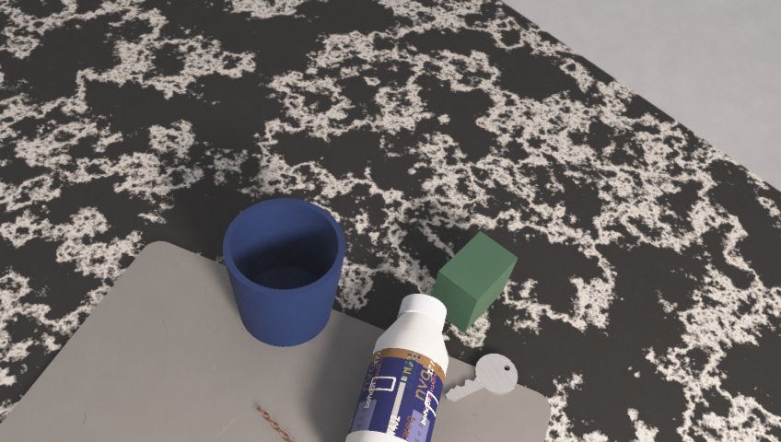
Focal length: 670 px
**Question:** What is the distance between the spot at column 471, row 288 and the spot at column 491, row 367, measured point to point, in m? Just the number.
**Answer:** 0.055

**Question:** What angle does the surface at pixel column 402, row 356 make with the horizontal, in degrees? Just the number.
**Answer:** 13

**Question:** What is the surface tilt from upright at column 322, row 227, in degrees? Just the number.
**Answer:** 4

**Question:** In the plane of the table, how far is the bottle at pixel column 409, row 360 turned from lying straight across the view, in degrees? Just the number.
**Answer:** 75

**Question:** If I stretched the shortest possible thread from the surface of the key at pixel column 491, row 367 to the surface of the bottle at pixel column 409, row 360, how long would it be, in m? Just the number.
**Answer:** 0.011

